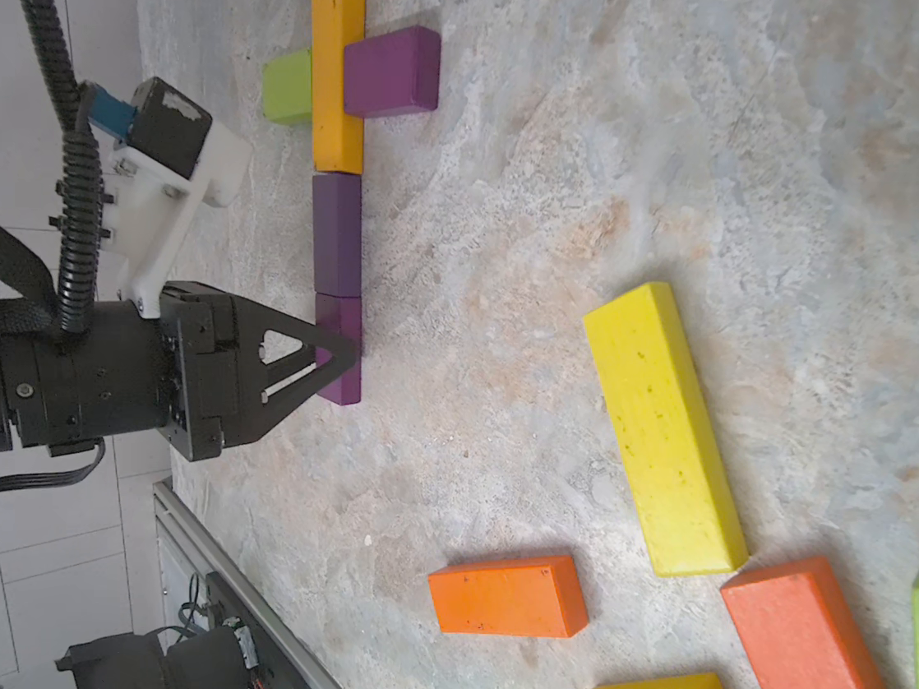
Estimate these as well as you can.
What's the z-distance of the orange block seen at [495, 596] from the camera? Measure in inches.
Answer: 10.1 inches
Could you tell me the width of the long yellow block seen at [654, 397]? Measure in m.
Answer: 0.031 metres
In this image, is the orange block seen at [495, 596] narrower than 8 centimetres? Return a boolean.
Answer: true
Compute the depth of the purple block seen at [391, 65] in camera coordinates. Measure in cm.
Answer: 25.8 centimetres
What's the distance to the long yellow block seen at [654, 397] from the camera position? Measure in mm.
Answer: 185 millimetres
